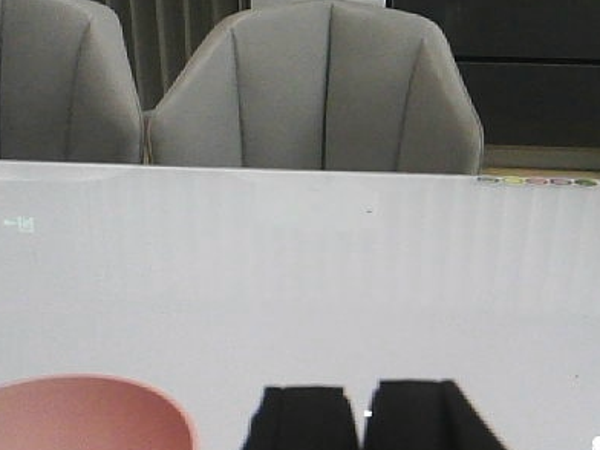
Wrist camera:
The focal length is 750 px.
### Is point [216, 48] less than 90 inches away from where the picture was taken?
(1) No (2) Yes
2

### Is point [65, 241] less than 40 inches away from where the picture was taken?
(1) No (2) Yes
2

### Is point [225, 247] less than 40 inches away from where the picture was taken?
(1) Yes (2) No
1

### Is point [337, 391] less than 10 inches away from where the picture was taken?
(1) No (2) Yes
2

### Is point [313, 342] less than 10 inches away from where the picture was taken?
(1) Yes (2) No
2

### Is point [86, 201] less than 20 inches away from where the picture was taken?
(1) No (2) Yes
1

